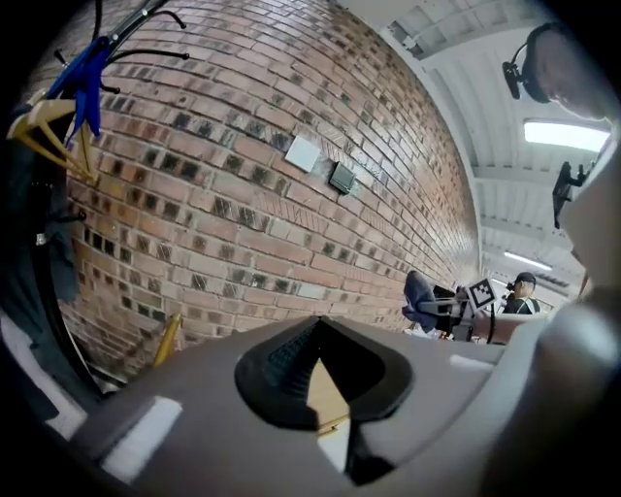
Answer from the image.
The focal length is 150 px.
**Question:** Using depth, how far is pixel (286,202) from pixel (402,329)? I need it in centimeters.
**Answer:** Close to 139.8 centimeters.

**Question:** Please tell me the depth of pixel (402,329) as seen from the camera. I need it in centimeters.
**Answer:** Close to 109.7 centimeters.

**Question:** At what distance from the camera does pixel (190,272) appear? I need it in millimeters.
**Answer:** About 354 millimeters from the camera.

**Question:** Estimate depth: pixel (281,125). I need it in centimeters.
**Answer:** Approximately 34.8 centimeters.

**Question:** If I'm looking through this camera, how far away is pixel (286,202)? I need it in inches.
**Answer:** About 16.5 inches.

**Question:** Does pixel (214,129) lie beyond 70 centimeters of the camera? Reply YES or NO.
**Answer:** NO

